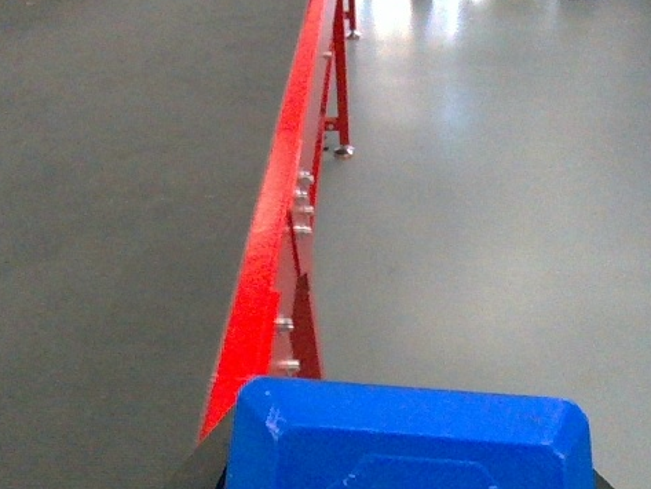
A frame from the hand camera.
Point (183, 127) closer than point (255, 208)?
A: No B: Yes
A
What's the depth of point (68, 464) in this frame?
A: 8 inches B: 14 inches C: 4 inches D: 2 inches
B
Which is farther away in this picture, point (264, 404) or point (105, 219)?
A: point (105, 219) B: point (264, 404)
A
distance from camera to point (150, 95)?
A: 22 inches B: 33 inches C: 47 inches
B
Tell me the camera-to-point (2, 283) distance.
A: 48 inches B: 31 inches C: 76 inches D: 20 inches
D
